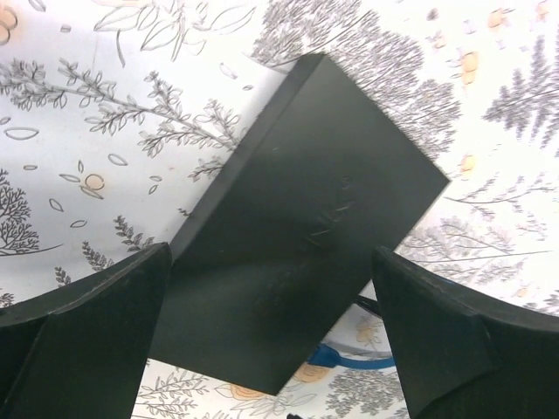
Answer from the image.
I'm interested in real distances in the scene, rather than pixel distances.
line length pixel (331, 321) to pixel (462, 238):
11.7 centimeters
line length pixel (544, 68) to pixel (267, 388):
25.1 centimeters
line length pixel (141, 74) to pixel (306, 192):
8.6 centimeters
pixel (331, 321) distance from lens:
19.2 centimeters
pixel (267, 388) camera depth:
19.6 centimeters
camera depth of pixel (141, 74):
14.0 centimeters
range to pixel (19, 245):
15.0 centimeters
